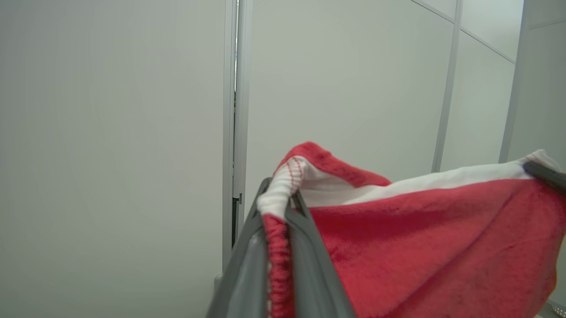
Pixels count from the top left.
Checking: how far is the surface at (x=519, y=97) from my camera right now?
Approximately 1.100 metres.
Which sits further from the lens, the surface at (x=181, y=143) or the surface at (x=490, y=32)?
That's the surface at (x=490, y=32).
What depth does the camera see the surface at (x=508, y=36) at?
It's about 1.031 metres away.
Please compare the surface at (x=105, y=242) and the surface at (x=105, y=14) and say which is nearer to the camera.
Looks like the surface at (x=105, y=14).
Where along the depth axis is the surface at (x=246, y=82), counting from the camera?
Around 0.619 metres.
